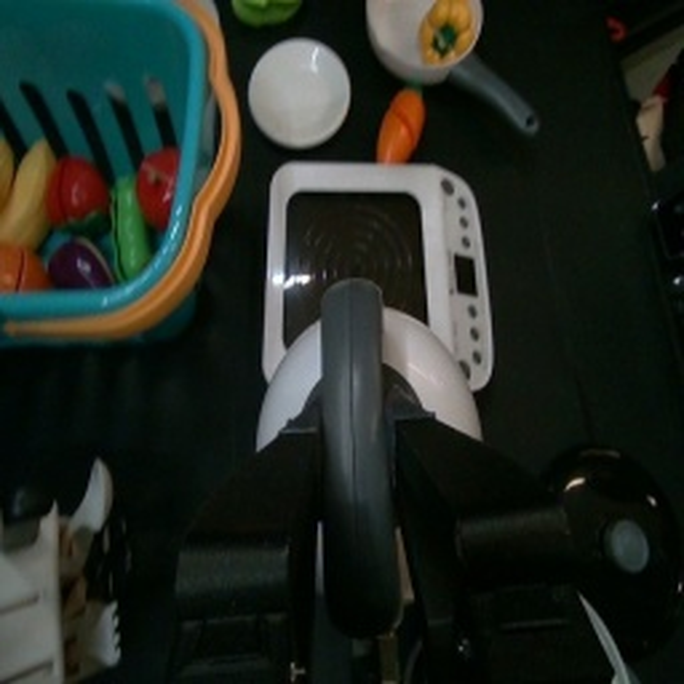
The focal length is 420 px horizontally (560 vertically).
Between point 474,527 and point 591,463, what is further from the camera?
point 591,463

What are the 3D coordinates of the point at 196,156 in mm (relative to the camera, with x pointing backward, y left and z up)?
(-248, 87, 84)

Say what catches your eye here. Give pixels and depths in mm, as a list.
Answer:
- white dish [303,92]: 408 mm

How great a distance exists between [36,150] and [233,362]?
21.8 centimetres

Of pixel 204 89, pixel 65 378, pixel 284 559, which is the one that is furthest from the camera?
pixel 65 378

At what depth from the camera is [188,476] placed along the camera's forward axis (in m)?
0.322

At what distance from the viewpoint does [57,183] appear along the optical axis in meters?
0.345

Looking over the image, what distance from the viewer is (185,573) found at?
7.0 centimetres

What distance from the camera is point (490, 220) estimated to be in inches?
15.07

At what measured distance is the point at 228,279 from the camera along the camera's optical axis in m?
0.362

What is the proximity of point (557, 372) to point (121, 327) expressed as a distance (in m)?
0.325

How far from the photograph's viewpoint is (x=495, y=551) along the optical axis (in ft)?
0.233

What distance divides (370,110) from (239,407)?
0.811 feet

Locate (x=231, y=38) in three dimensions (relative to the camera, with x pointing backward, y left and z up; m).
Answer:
(-0.426, 0.115, 0.236)

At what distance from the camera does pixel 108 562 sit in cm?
24.0

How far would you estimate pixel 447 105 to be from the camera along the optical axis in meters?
0.412

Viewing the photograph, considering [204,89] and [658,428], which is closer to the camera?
[204,89]

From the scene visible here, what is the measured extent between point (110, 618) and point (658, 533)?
370mm
